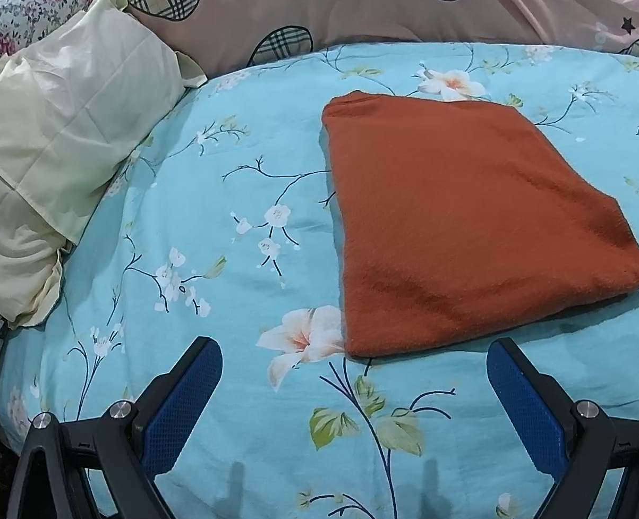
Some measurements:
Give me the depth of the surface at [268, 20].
49.6 cm
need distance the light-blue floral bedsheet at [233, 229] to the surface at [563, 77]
56.0 cm
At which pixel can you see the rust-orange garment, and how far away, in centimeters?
[467, 219], 22.7 cm
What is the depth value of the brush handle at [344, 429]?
I'd need a view that shows the brush handle, and this one doesn't.
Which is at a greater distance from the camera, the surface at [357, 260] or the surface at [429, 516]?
the surface at [357, 260]
